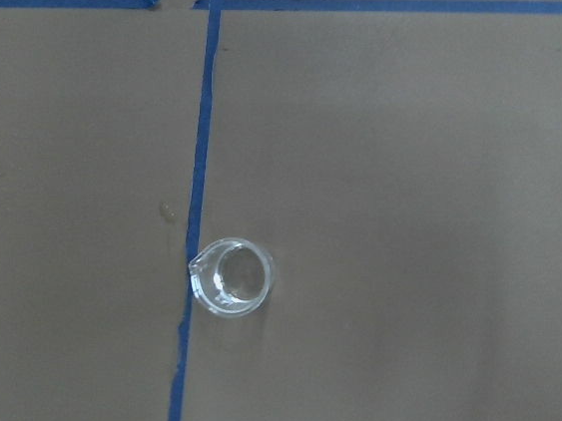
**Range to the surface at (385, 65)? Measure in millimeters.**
353

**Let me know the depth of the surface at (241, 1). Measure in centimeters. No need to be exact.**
37

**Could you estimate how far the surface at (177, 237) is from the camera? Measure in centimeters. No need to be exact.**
36

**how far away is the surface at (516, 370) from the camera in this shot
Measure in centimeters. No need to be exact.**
33

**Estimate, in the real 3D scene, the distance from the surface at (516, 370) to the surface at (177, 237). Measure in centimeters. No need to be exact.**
27

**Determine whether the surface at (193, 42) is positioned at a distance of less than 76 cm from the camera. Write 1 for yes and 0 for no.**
1

